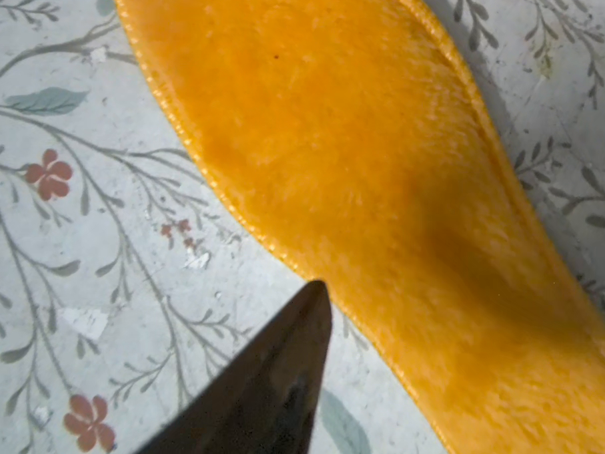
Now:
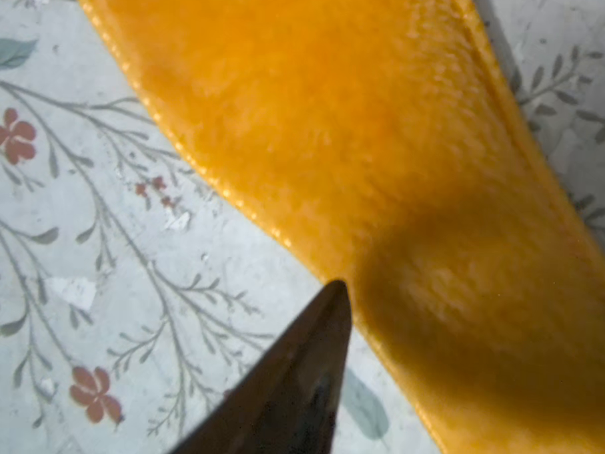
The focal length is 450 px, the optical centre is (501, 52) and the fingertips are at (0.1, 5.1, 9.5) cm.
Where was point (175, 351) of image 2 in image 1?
[177, 382]
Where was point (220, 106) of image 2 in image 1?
[270, 174]
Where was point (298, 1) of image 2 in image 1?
[338, 89]
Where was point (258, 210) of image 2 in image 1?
[300, 261]
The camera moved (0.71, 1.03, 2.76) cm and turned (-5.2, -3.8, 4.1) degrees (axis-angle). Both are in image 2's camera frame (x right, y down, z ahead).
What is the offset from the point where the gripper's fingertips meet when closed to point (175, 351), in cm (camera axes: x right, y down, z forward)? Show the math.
Match in image 1: (177, 382)
Lens distortion: small
With the camera's turn undone = (177, 382) rotated by (5.2, 3.8, -4.1) degrees = (258, 330)
Parallax in x = 258 - 175 = 83 px
Pixels from centre = 258 - 501 = -243 px
Depth = (focal length * move right - pixels from centre * move ahead) / parallax = (450 * 0.71 - (-243) * 2.76) / 83 = (319.5 - (-670.68)) / 83 = 990.18 / 83 = 11.9 cm
Right of the camera: about -8.6 cm
Down from the camera: about 7.4 cm
Offset = (right, down, depth) - fingertips = (-8.6, 7.4, 11.9) - (0.1, 5.1, 9.5) = (-8.7, 2.3, 2.4) cm
Between the fingers? no
